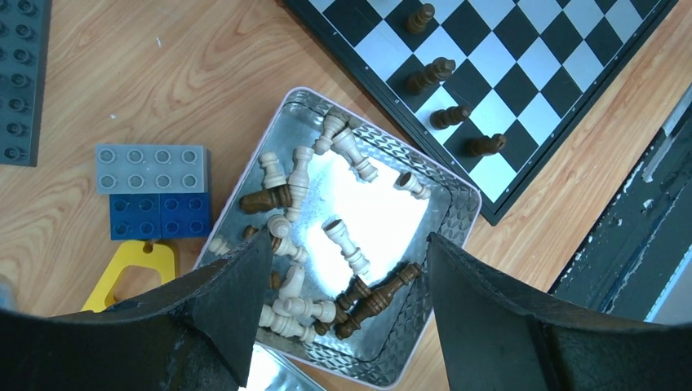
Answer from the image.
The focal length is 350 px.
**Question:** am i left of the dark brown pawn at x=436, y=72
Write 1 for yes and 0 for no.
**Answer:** 1

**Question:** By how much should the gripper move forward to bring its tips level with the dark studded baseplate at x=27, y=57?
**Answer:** 13.5 centimetres.

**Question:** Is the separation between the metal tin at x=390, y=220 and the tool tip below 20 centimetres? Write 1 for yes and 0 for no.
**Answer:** 1

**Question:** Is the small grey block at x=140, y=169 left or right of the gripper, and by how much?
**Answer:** Left by 13.5 centimetres.

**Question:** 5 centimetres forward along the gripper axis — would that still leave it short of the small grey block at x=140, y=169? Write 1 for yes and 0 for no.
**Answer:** 1

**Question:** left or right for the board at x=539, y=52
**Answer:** Right.

